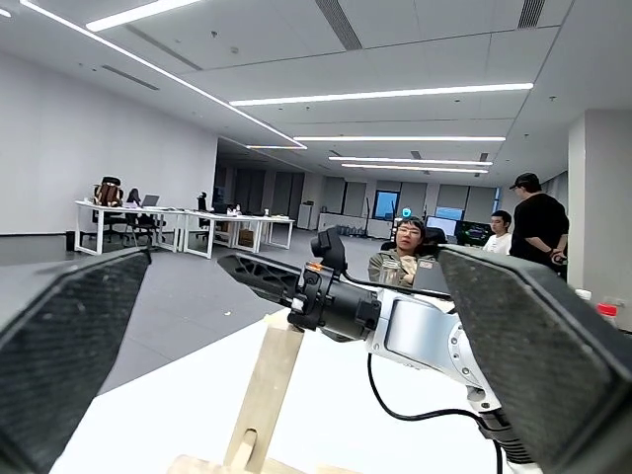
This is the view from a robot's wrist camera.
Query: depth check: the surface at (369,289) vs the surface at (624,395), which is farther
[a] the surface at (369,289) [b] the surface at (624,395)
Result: a
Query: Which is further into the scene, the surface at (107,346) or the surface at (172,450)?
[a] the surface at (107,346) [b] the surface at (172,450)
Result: b
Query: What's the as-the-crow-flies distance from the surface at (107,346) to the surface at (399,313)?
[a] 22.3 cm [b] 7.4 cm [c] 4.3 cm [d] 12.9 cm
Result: a
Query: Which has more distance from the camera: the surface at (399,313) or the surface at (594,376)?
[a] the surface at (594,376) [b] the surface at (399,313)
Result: b
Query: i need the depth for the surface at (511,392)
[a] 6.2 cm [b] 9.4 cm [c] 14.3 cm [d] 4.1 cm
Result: a
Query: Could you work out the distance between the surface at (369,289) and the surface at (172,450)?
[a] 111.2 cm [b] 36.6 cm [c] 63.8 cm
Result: b
